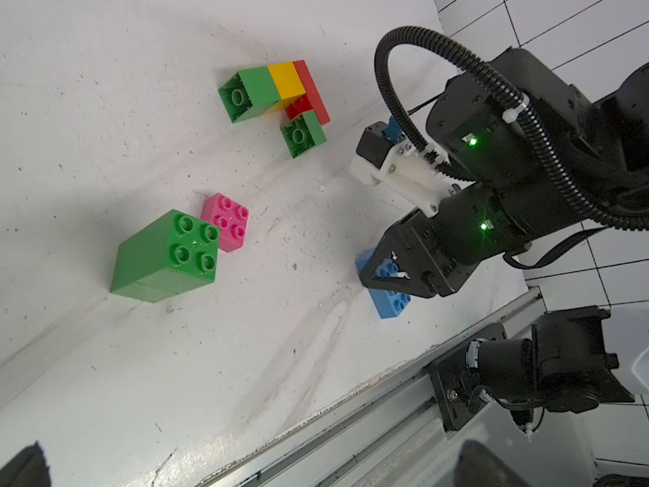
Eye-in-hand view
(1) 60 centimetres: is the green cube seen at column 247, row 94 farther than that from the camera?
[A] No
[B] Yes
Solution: A
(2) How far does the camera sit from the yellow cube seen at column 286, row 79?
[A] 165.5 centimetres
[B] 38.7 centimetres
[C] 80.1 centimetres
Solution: B
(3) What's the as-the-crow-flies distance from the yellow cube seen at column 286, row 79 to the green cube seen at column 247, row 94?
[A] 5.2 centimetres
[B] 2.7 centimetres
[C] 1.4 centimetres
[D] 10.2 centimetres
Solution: A
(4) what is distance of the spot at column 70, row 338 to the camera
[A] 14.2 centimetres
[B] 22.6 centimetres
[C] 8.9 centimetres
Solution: B
